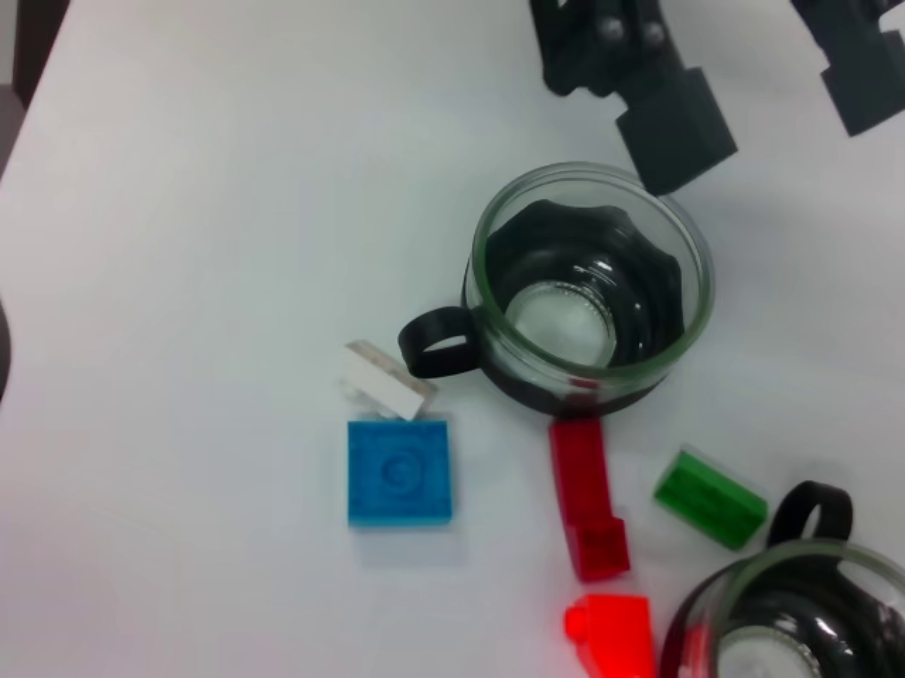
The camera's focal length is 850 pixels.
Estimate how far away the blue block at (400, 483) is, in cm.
26.7
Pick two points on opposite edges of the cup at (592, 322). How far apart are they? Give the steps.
Real size ~ 7.0 cm
Opposite edges: (474, 240), (666, 373)
Size in the image = sqrt((666 - 474)**2 + (373 - 240)**2) = 234 px
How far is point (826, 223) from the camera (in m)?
0.35
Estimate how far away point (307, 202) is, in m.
0.32
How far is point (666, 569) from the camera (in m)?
0.28
